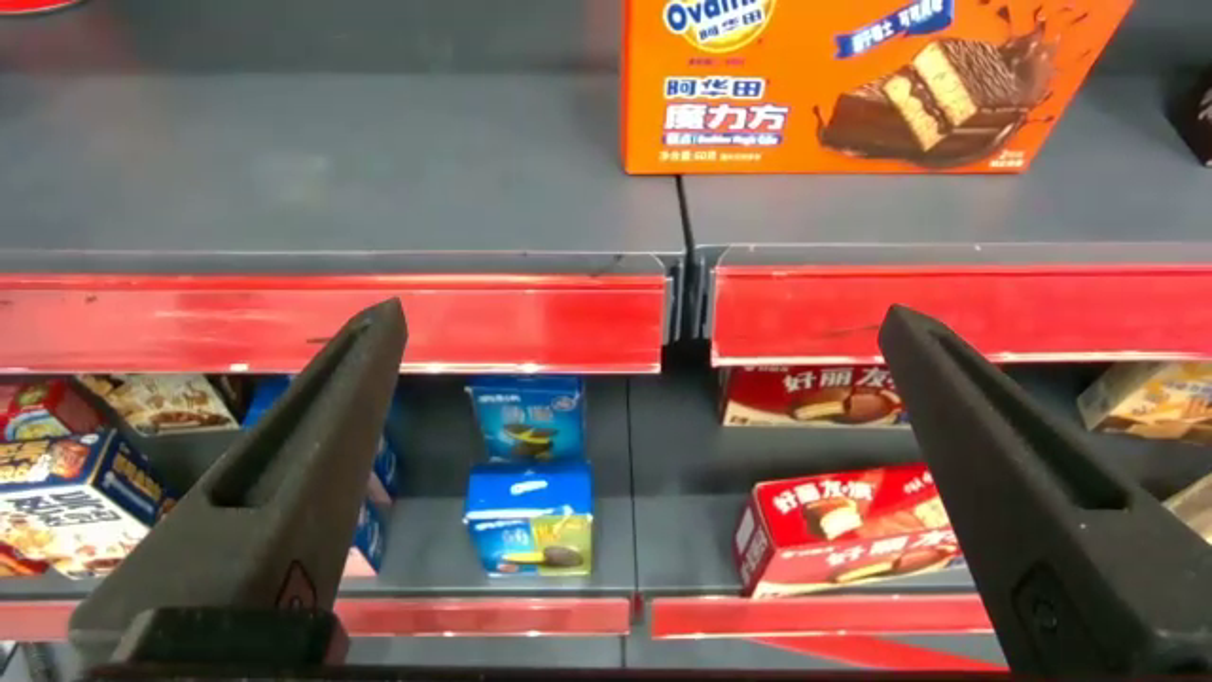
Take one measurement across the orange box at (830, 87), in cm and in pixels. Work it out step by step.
Physical span ≈ 17.3 cm
Endpoints: (623, 87), (1076, 87)
Span in the image = 1076 − 623 = 453 px
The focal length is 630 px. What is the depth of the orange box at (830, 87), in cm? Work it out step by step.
Distance = focal length × physical span ÷ span in the image = 630 × 17.3 ÷ 453 = 24.1 cm
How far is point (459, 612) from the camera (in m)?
0.544
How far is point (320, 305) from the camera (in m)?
0.236
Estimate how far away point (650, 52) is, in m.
0.229
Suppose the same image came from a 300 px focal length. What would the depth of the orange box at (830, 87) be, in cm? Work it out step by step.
Distance = focal length × physical span ÷ span in the image = 300 × 17.3 ÷ 453 = 11.5 cm
